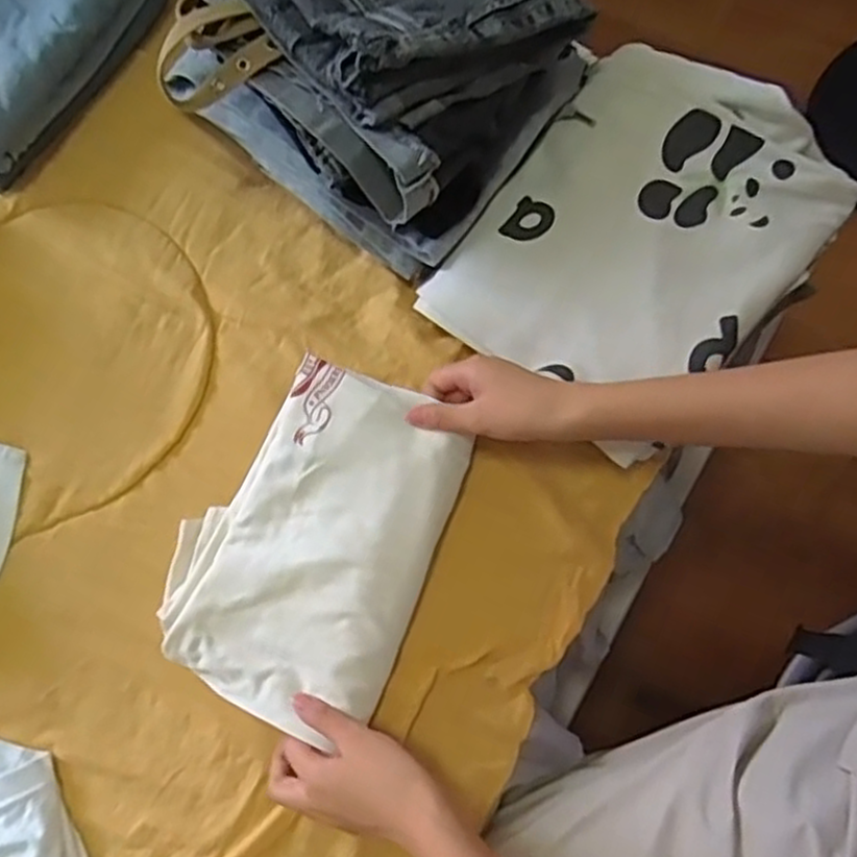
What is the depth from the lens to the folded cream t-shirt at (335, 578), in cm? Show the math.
Edge pixels: (372, 378), (239, 708)
Real span parallel to the image plane ≈ 25.3 cm
Span in pixels = sqrt((372 - 239)^2 + (708 - 378)^2) = 356 px
Focal length ≈ 780 px
Depth = focal length * real span / span in pixels = 780 * 25.3 / 356 = 55.4 cm
